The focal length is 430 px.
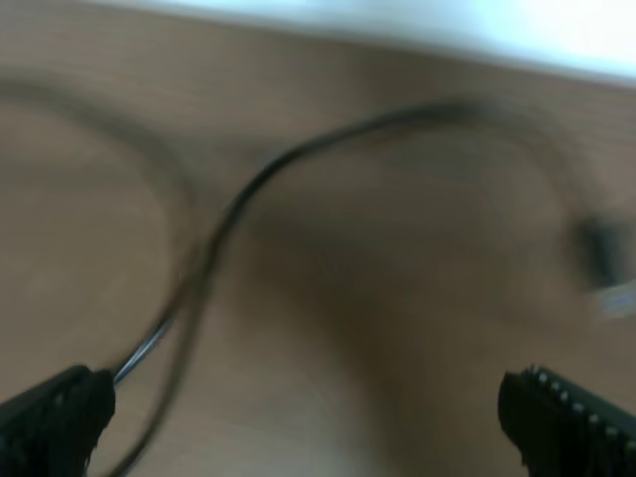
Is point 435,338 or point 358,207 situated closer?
point 435,338

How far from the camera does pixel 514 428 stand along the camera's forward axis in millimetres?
89

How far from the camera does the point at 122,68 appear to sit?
0.248 metres

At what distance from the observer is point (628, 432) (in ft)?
0.216

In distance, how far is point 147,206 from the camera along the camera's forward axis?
0.222m

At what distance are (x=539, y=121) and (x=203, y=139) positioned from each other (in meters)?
0.177

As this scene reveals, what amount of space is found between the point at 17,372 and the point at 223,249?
11.4 cm

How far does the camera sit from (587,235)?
205 mm

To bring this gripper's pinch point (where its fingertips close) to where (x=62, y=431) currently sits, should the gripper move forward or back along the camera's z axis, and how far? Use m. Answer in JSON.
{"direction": "back", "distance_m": 0.021}

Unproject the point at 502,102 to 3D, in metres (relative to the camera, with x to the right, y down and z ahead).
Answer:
(0.097, -0.071, 0.227)

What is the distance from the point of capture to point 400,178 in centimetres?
21.9

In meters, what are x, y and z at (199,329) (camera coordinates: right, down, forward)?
(-0.056, 0.043, 0.202)

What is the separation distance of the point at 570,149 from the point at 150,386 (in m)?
0.234

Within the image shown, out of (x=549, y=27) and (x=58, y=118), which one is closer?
(x=549, y=27)

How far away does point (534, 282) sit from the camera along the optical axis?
20.0 cm

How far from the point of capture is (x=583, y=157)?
21.6 centimetres

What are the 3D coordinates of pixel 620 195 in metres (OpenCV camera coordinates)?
(0.146, -0.021, 0.209)

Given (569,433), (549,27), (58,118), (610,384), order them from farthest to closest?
(58,118), (549,27), (610,384), (569,433)

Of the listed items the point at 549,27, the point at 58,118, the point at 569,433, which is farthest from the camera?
the point at 58,118

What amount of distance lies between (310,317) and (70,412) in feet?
0.433

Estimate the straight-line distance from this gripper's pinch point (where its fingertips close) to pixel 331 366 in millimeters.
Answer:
103

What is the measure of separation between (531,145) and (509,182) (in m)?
0.024

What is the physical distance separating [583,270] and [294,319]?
13.6 centimetres

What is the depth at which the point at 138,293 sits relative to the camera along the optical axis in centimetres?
20.9

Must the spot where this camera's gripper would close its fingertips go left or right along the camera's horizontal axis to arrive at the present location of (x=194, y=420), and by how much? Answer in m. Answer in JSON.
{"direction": "left", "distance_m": 0.053}

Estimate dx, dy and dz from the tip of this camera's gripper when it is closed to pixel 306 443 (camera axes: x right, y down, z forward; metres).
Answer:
(-0.002, 0.055, 0.091)
